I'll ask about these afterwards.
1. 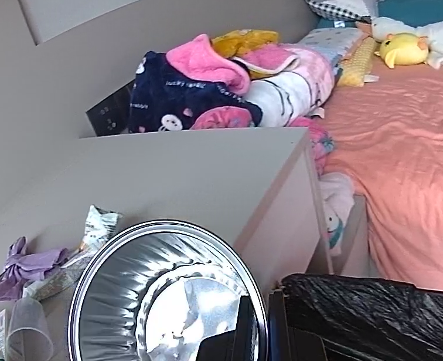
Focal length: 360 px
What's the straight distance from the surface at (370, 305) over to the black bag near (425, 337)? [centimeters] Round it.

Approx. 7 cm.

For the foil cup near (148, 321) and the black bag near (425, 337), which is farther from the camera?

The black bag.

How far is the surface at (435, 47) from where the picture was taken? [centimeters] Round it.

Approx. 119 cm.

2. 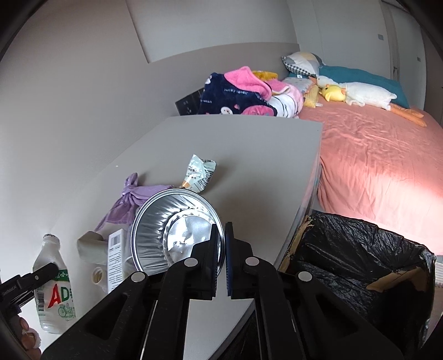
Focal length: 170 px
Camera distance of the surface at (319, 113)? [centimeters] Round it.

Approx. 87 cm.

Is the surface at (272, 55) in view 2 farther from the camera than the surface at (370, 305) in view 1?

Yes.

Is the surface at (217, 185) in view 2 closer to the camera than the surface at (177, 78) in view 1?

Yes.

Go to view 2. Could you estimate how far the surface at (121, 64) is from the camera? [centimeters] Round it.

Approx. 34 cm.

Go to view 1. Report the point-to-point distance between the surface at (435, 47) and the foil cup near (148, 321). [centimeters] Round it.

Approx. 149 cm.

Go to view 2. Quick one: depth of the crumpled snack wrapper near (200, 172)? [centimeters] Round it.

Approx. 22 cm.

